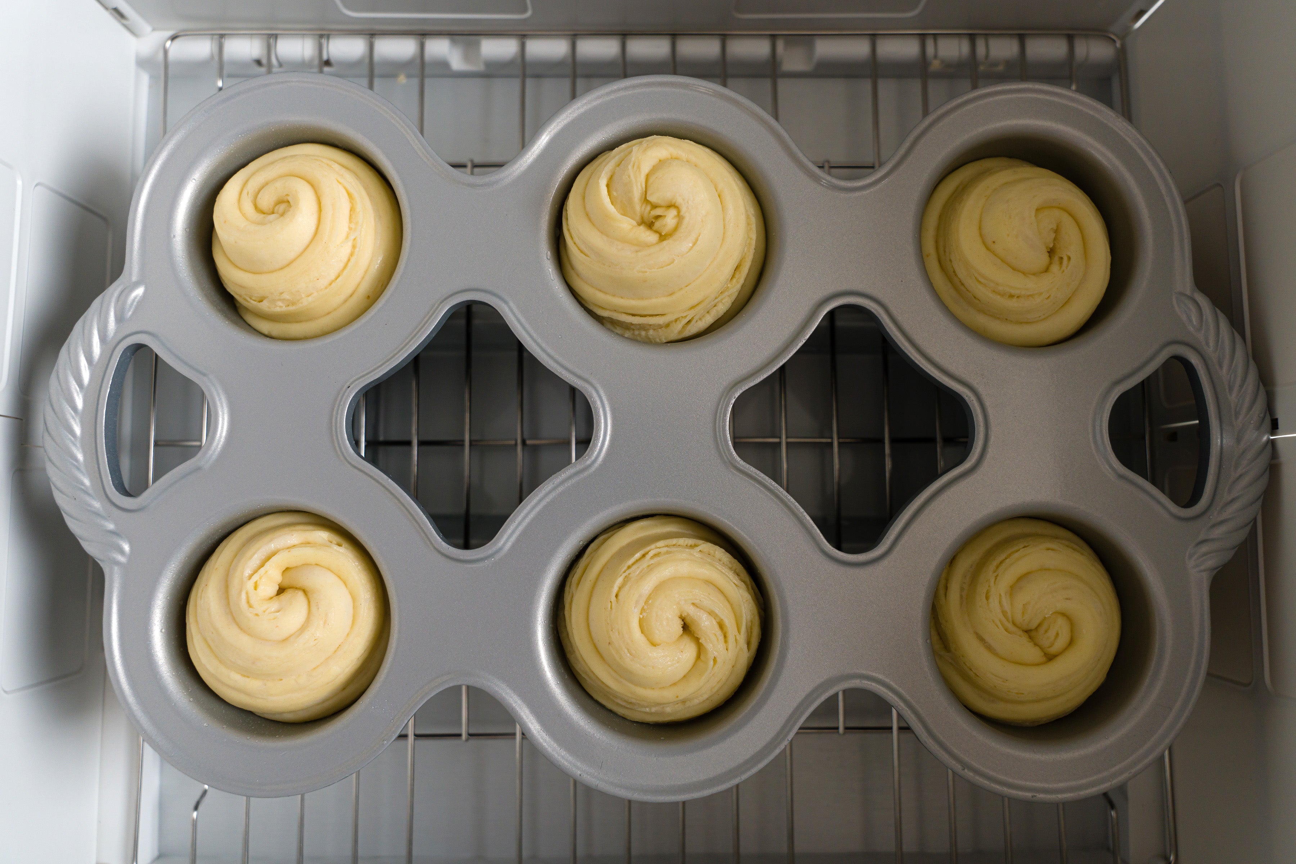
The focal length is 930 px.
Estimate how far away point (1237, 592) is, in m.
0.31
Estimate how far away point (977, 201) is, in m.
0.30
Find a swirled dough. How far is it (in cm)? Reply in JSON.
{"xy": [289, 618], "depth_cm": 28.3}
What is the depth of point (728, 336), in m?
0.30
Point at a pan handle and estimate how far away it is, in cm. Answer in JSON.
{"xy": [1231, 434], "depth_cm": 29.2}
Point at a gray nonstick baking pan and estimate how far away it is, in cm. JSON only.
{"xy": [652, 446], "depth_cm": 29.4}
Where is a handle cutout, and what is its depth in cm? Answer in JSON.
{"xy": [151, 420], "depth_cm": 34.5}
